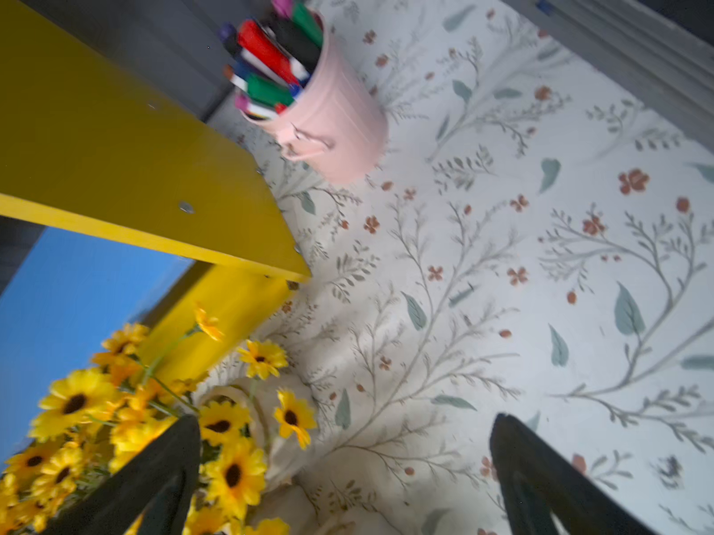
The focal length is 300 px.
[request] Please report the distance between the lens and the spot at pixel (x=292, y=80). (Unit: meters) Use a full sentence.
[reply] The distance between the lens and the spot at pixel (x=292, y=80) is 0.231 meters.
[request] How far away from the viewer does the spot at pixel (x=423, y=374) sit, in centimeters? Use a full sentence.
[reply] Along the camera's viewing axis, the spot at pixel (x=423, y=374) is 25.4 centimeters out.
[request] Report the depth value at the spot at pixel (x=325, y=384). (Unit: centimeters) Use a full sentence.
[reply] In this image, the depth of the spot at pixel (x=325, y=384) is roughly 29.4 centimeters.
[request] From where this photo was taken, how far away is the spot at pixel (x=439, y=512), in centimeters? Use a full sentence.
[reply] The spot at pixel (x=439, y=512) has a depth from the camera of 23.1 centimeters.
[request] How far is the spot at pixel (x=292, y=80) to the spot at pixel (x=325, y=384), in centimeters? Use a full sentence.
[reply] The vector from the spot at pixel (x=292, y=80) to the spot at pixel (x=325, y=384) has a length of 25.0 centimeters.
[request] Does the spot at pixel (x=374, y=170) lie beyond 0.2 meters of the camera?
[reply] Yes.
